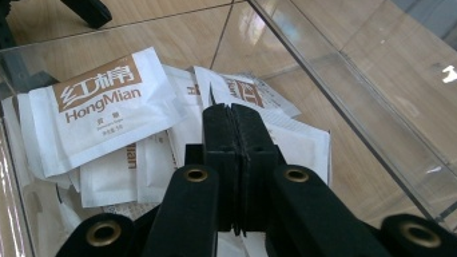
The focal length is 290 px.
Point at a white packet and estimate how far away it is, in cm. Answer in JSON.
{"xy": [99, 111], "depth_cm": 13.7}
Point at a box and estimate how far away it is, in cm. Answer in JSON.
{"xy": [361, 39], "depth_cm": 30.9}
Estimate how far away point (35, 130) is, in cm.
13.4
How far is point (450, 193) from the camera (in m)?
0.121
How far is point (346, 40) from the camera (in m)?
0.318
